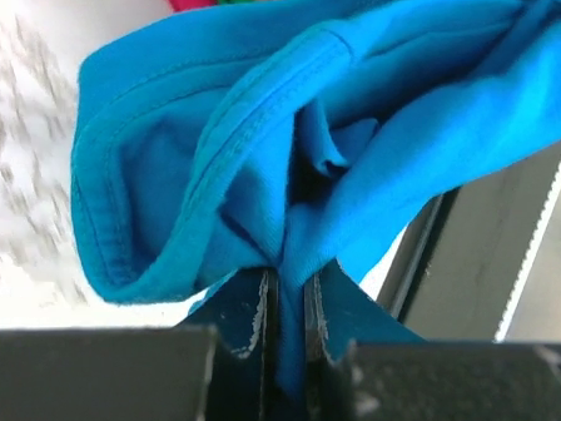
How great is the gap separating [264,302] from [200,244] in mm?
24

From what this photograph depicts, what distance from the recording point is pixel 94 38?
294 millimetres

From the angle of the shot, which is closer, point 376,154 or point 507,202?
point 376,154

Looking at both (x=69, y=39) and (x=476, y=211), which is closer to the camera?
(x=69, y=39)

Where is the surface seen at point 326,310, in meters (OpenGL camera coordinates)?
(0.008, -0.017, -0.085)

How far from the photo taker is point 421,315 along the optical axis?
435 millimetres

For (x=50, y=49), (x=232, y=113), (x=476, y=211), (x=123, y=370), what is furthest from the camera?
(x=476, y=211)

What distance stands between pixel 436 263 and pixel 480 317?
0.081 metres

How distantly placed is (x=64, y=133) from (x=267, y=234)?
230 mm

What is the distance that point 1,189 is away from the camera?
0.285 meters

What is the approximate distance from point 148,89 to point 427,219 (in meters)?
0.354

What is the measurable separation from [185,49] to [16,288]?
22.9 centimetres

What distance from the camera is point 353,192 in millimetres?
116

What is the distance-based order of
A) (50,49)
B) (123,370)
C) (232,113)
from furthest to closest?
(50,49) → (232,113) → (123,370)

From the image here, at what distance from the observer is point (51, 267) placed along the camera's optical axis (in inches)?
11.92

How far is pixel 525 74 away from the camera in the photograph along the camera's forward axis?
13.7 cm

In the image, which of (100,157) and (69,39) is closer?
(100,157)

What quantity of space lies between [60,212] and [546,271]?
46.1 centimetres

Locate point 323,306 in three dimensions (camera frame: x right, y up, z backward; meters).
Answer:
(0.008, -0.017, -0.088)

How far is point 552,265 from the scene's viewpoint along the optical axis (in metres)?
0.506

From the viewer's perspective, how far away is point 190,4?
29.8 centimetres

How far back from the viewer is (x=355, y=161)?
0.406 feet

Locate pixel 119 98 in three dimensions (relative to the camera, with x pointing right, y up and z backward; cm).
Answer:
(-4.0, 2.8, -12.3)
